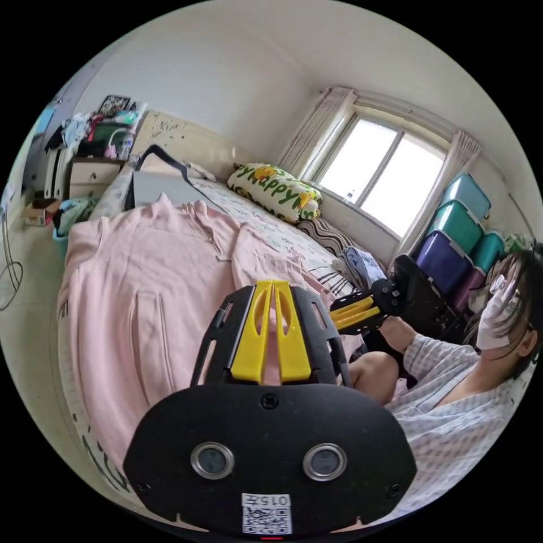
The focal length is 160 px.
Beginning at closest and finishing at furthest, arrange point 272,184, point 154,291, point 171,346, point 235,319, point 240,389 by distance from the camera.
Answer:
point 240,389 < point 235,319 < point 171,346 < point 154,291 < point 272,184

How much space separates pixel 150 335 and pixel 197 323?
71mm

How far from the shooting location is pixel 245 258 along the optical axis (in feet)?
1.462

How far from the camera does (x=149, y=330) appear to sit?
0.151 m

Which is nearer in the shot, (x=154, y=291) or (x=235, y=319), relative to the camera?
(x=235, y=319)

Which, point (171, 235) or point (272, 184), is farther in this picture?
point (272, 184)

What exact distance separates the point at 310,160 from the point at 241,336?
7.864 ft

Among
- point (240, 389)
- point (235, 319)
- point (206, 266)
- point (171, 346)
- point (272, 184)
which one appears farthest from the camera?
point (272, 184)

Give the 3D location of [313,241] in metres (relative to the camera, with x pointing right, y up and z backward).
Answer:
(0.377, 0.334, -1.459)

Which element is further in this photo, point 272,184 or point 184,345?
point 272,184

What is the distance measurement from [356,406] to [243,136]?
2628 mm

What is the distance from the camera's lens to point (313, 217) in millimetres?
1579

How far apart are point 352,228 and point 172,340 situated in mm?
1946

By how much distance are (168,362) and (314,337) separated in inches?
6.38

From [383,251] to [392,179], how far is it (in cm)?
101.0

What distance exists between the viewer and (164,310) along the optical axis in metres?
0.187

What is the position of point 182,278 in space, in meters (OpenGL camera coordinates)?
(-0.168, -0.003, -0.265)

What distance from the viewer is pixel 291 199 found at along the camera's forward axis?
1447mm

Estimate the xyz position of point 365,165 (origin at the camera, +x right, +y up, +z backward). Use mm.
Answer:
(1234, 1501, -1629)

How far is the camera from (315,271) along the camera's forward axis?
702mm

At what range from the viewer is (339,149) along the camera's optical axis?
1.756 m

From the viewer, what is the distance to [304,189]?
1.455 m

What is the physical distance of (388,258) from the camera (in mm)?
1448
